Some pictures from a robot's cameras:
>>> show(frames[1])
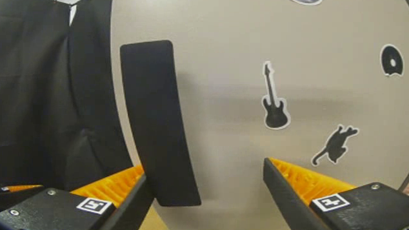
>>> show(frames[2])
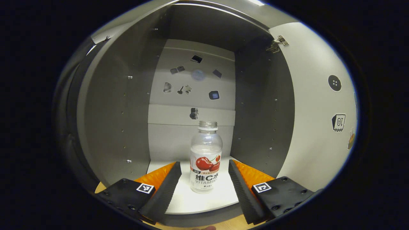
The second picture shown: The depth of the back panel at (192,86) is 39 cm.
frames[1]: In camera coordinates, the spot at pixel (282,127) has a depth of 16 cm.
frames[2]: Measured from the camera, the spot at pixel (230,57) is 45 cm away.
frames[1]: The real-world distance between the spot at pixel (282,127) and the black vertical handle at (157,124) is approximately 10 cm.
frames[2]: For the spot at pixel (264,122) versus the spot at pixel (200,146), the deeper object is the spot at pixel (264,122).
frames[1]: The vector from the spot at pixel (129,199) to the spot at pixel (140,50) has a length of 10 cm.
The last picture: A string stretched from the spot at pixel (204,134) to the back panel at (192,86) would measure 27 cm.
